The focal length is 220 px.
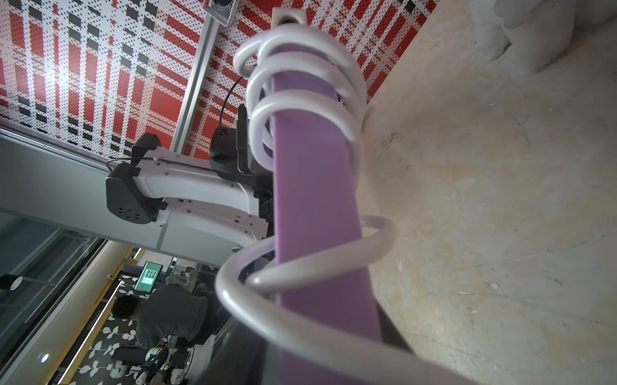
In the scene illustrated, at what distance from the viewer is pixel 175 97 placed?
0.60 meters

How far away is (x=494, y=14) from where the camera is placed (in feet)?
0.78

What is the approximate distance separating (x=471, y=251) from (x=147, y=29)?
2.497 ft

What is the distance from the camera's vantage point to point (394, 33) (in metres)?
0.57

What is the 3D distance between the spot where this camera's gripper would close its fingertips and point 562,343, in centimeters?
22.9

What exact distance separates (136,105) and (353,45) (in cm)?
62.3

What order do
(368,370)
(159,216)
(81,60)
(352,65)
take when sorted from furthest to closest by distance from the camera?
(81,60), (159,216), (352,65), (368,370)

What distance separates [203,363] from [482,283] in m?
1.08

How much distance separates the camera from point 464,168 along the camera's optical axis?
11.82 inches

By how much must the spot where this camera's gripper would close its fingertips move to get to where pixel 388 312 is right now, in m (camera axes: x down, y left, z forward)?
(0.118, -0.114, 0.223)

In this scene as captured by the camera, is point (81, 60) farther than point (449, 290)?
Yes

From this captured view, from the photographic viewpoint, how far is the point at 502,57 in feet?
1.02

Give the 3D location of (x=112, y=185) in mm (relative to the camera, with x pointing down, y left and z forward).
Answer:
(-5, 283, 308)

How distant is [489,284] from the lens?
23.0 cm

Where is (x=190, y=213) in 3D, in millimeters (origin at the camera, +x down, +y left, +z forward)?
(40, 214, 384)

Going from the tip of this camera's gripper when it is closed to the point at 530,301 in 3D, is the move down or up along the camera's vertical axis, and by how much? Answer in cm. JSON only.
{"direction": "down", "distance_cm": 4.6}

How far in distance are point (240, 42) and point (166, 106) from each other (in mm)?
275

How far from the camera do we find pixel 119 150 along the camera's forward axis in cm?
67.8

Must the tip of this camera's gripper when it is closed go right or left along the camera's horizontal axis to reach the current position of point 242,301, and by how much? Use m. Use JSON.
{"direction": "left", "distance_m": 0.020}

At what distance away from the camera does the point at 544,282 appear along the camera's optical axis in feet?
0.64

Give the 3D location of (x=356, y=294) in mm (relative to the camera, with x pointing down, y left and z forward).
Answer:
(32, -15, 70)

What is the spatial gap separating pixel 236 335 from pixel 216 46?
2.119 feet

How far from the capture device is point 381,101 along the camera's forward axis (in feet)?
1.81

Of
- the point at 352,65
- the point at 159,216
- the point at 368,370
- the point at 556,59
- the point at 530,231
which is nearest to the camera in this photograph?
the point at 368,370

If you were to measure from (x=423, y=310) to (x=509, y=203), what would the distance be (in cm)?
15.6

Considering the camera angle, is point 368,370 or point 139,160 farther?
point 139,160
